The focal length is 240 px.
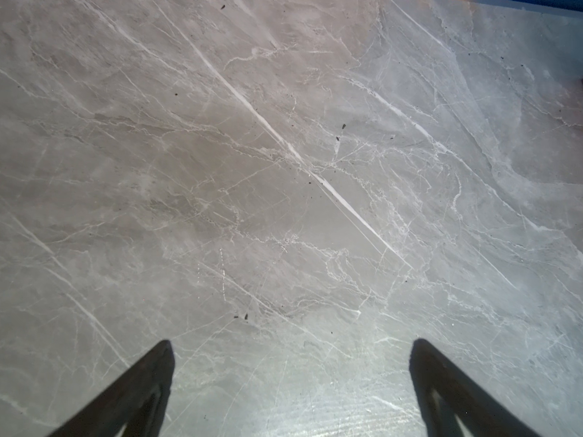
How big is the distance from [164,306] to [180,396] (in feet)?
0.211

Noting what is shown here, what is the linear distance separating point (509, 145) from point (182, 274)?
391 mm

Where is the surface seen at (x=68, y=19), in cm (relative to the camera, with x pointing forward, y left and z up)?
(22.0, 20.1, 16.8)

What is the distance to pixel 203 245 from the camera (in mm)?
211

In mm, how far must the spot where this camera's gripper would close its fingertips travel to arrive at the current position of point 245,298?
123

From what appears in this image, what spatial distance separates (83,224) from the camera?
0.646 ft

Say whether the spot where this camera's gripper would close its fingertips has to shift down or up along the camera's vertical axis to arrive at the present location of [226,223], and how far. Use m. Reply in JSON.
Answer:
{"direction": "up", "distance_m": 0.046}

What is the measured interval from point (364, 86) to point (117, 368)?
332 mm

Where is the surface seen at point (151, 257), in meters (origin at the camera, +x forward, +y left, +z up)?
(0.202, 0.114, -0.029)

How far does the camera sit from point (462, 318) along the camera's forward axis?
0.803 ft

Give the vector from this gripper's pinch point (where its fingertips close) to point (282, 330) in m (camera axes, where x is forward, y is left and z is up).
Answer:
(0.117, 0.008, -0.040)

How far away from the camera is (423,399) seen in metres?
0.088

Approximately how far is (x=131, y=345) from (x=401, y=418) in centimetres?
23.3

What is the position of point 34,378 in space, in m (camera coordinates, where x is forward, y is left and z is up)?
(0.176, 0.181, -0.106)

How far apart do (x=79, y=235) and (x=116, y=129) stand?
0.088 m

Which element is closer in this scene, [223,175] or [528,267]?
[223,175]

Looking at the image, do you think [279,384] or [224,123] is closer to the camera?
[279,384]

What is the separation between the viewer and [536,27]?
34.4 centimetres

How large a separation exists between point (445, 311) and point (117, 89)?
365 millimetres

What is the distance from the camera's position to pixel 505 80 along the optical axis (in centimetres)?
31.4

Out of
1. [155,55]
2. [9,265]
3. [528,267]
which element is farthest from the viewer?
[528,267]

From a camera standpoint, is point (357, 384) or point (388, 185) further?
point (388, 185)

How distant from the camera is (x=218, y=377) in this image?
0.197 metres

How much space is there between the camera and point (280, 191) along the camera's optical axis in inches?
9.12

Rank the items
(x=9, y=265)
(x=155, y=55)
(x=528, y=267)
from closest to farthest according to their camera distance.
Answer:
(x=9, y=265)
(x=155, y=55)
(x=528, y=267)

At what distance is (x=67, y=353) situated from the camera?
0.597 ft

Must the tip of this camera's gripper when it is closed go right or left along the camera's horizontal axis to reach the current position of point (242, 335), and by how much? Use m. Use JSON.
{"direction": "left", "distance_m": 0.041}
